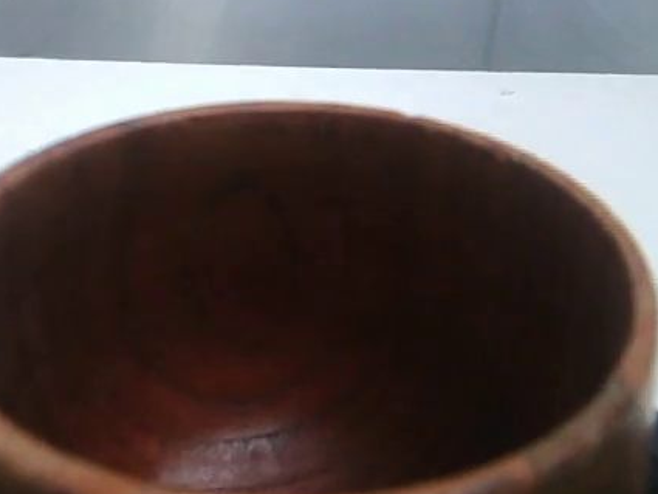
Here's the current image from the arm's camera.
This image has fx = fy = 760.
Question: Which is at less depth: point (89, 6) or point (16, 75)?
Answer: point (16, 75)

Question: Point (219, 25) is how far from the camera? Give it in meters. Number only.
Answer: 0.505

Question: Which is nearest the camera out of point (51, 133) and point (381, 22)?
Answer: point (51, 133)

